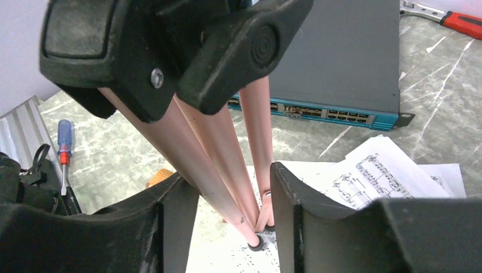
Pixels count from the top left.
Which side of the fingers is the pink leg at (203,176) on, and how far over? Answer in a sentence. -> It's 1.3 centimeters to the left.
